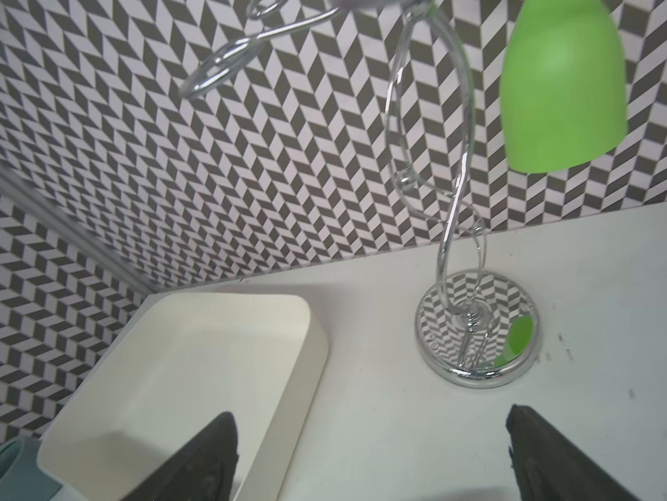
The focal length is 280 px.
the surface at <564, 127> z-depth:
191 mm.
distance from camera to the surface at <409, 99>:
352 mm.
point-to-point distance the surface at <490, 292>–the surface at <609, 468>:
176 mm.
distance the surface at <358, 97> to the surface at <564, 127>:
240 mm.
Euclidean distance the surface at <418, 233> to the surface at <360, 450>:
312 mm.
